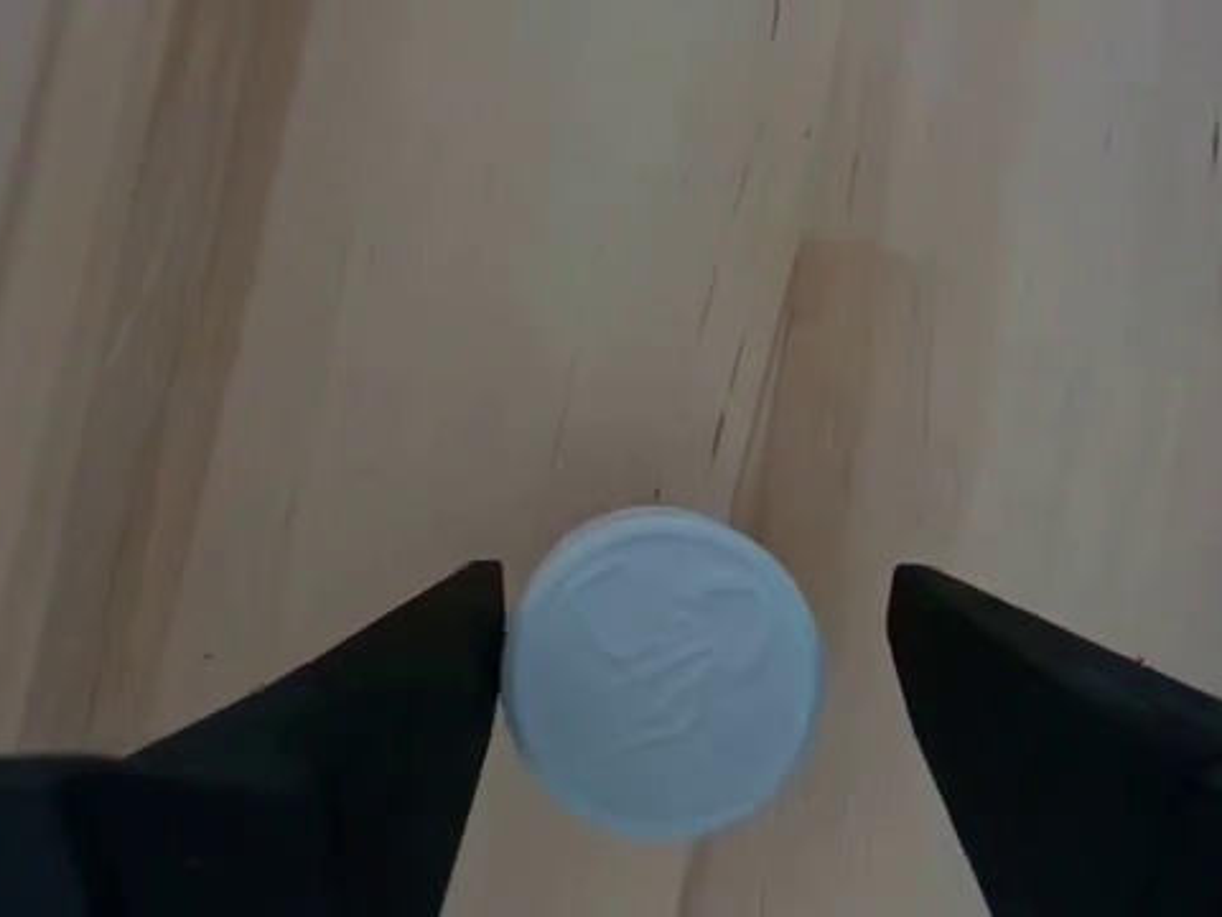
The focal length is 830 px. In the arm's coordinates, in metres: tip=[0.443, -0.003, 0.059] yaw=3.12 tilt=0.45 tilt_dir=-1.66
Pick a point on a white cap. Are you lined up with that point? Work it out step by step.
White cap: pixel (663, 668)
Spot straight below the gripper: (713, 610)
Offset right in the picture ~ -0.008 m
Offset up in the picture ~ -0.005 m
Picture right, in the arm's axes = (cos(yaw), sin(yaw)) = (cos(3.12), sin(3.12)) = (-1.000, 0.022)
Picture up, in the arm's axes = (-sin(yaw), cos(yaw)) = (-0.022, -1.000)
Move = offset right * picture right + offset up * picture up = -0.008 * (-1.000, 0.022) + (-0.005) * (-0.022, -1.000) = (0.008, 0.005) m
New position = tip + move = (0.443, -0.003) + (0.008, 0.005) = (0.451, 0.002) m
Distance to move = sqrt(0.008**2 + 0.005**2) = 0.009 m
Lined up (within 0.02 m)? 0.009 < 0.02, so yes
